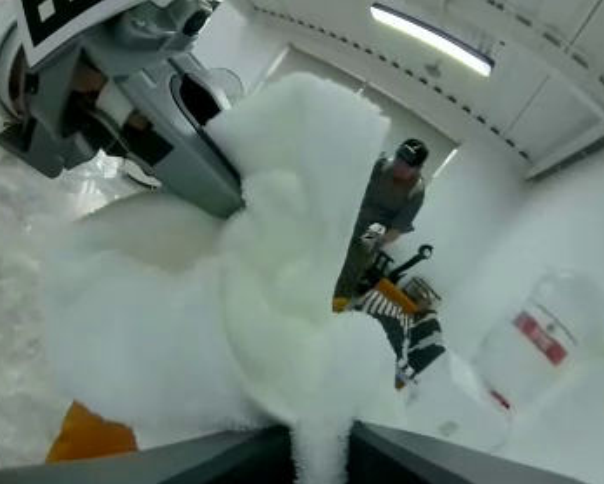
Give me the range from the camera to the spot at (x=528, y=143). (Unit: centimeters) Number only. 247.1
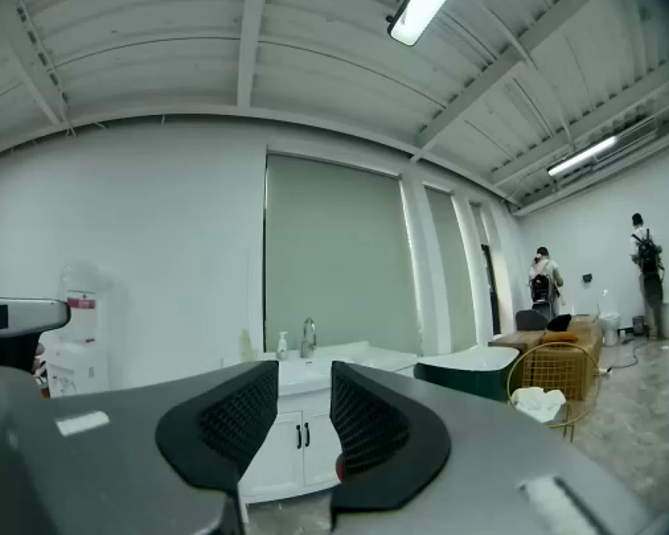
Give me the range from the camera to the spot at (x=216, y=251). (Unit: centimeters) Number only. 116.4
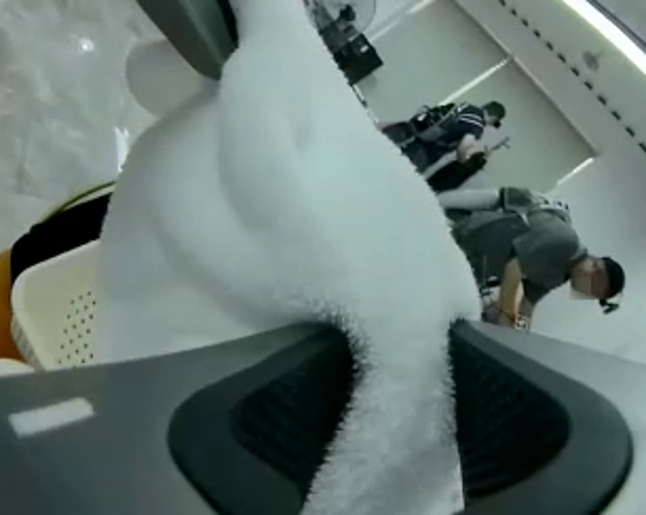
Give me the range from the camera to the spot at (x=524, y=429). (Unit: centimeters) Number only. 6.7
